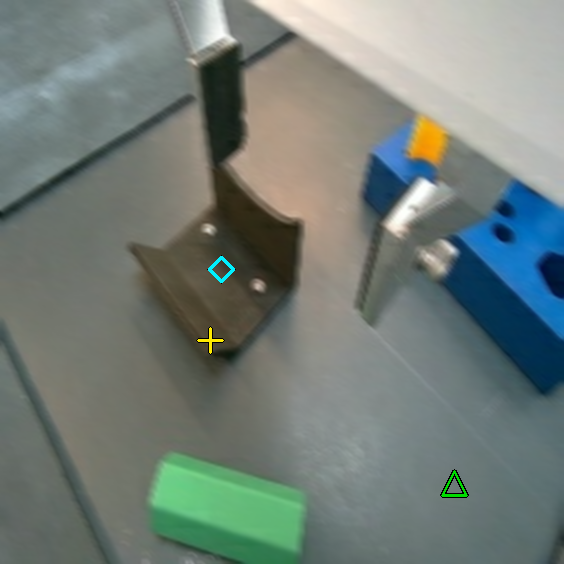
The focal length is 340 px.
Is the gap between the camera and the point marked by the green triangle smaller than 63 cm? Yes
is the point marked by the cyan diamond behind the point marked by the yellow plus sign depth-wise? Yes
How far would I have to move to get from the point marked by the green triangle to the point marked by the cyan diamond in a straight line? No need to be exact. Around 24 cm
